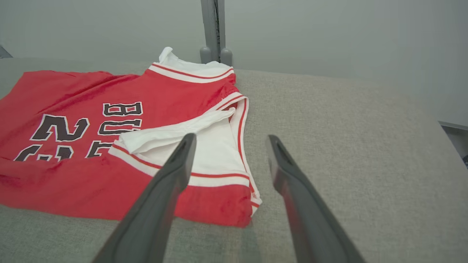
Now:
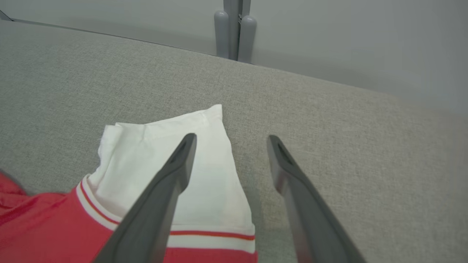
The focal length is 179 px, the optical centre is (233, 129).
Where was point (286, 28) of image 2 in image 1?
[256, 55]
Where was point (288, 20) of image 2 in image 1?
[256, 49]
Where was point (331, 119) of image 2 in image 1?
[282, 86]
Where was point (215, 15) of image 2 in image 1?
[201, 50]
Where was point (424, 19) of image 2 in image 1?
[350, 33]
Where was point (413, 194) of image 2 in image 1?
[343, 119]
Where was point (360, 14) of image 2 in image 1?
[305, 37]
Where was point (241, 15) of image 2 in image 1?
[220, 49]
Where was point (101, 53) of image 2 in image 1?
[126, 67]
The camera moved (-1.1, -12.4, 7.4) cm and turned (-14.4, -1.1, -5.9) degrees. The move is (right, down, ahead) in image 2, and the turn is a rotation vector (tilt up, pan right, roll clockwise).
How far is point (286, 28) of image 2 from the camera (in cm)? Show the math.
Match in image 1: (256, 55)
Lens distortion: small
With the camera's turn undone = (256, 55) rotated by (14.4, 1.1, 5.9) degrees = (275, -2)
Shift in y = -2 - 28 = -30 px
Pixels from centre = -2 - 129 = -131 px
Depth = (focal length * move down - pixels from centre * move ahead) / shift = (179 * (-12.4) - (-131) * 7.4) / (-30) = (-2219.6 - (-969.4)) / (-30) = -1250.2 / (-30) = 41.7 cm
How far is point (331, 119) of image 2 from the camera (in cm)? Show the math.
Match in image 1: (282, 86)
Lens distortion: small
With the camera's turn undone = (282, 86) rotated by (14.4, 1.1, 5.9) degrees = (298, 40)
Shift in y = 40 - 119 = -79 px
Pixels from centre = 40 - 129 = -89 px
Depth = (focal length * move down - pixels from centre * move ahead) / shift = (179 * (-12.4) - (-89) * 7.4) / (-79) = (-2219.6 - (-658.6)) / (-79) = -1561 / (-79) = 19.8 cm
